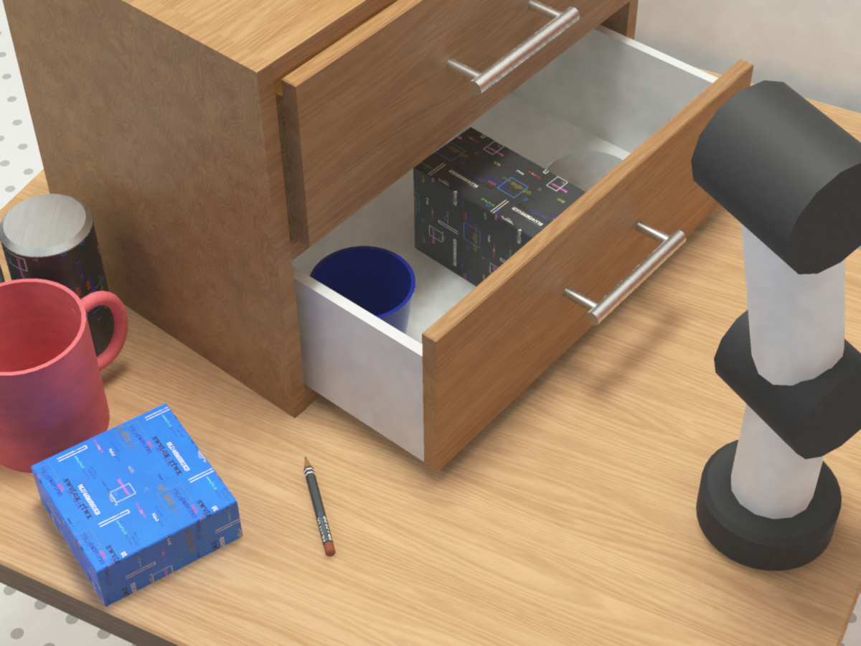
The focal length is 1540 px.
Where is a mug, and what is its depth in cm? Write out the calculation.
Location: (57, 387)
Edges: (63, 286), (63, 450)
Size in the image = 450 − 286 = 164 px
Real size ≈ 11.5 cm
Distance from the camera = focal length × real size ÷ size in the image = 1540 × 11.5 ÷ 164 = 108.0 cm
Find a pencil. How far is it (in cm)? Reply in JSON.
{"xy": [318, 509], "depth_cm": 105.5}
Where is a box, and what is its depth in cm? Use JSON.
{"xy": [482, 204], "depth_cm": 113.1}
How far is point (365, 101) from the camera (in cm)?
98.0
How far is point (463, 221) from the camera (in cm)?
115.5
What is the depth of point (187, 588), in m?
1.019
